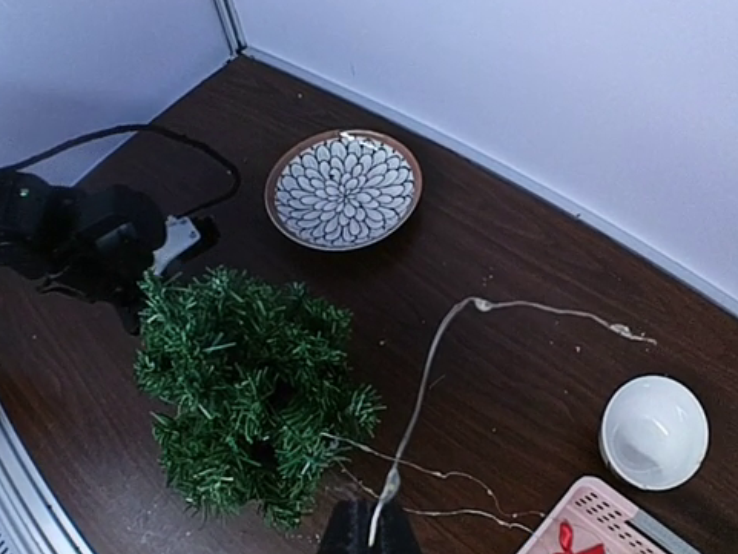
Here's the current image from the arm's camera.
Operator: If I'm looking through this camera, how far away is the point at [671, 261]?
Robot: 60.9 cm.
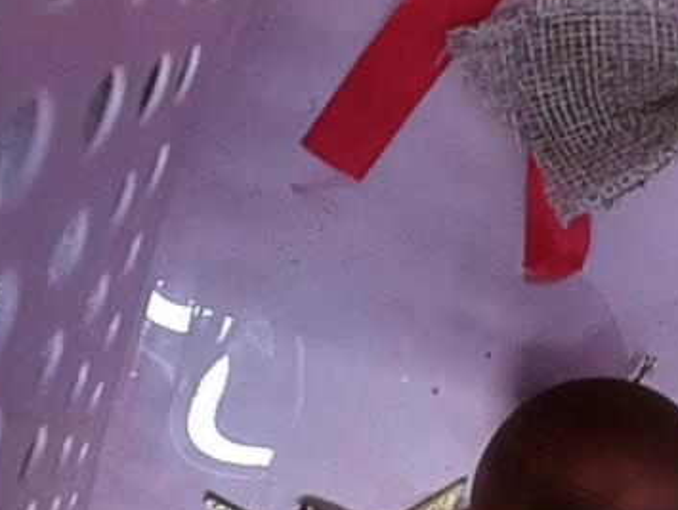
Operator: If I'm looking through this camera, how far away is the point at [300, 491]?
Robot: 14.0 cm.
